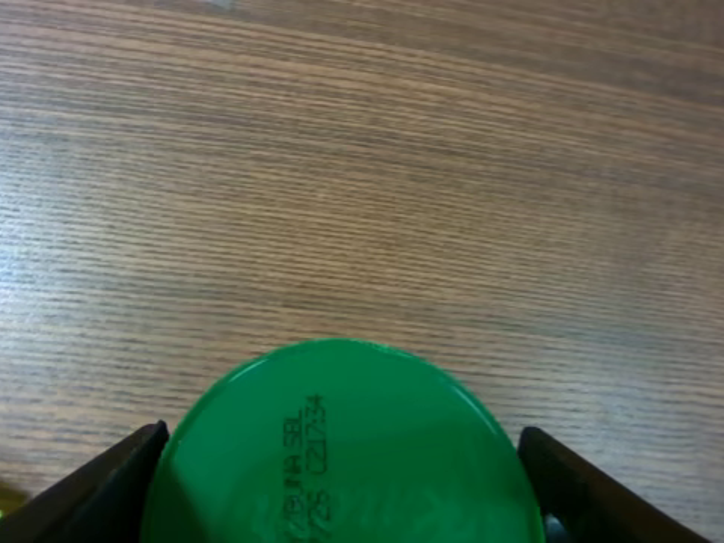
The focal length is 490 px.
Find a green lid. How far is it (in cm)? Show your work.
Location: (338, 447)
Edges: (171, 441), (509, 441)
Span in the image = 509 − 171 = 338 px
Real span ≈ 5.5 cm
Depth = focal length × real span / span in the image = 490 × 5.5 / 338 = 8.0 cm
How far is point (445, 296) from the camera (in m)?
0.17
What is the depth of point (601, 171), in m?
0.19
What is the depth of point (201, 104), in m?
0.17
